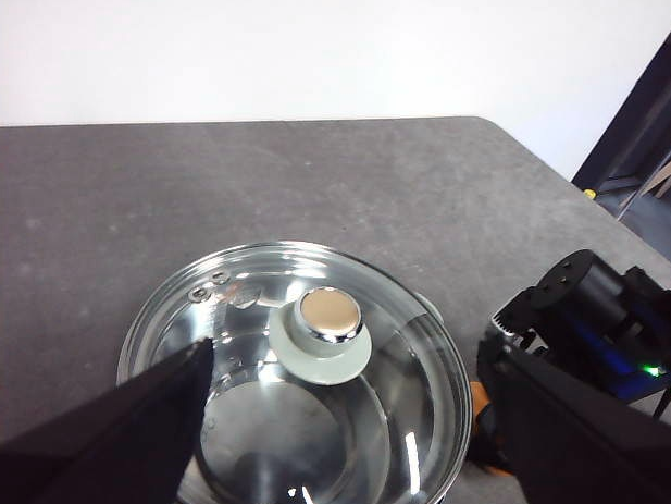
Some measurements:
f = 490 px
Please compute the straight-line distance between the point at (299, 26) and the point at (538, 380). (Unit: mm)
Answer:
771 mm or so.
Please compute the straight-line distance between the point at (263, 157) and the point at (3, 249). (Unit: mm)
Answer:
375 mm or so.
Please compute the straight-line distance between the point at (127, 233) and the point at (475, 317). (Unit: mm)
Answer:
441 mm or so.
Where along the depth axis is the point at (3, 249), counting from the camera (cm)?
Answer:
The camera is 52.6 cm from the point at (3, 249).
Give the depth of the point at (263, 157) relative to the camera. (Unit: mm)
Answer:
The camera is 781 mm from the point at (263, 157).
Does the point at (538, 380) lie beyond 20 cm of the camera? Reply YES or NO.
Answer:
NO.
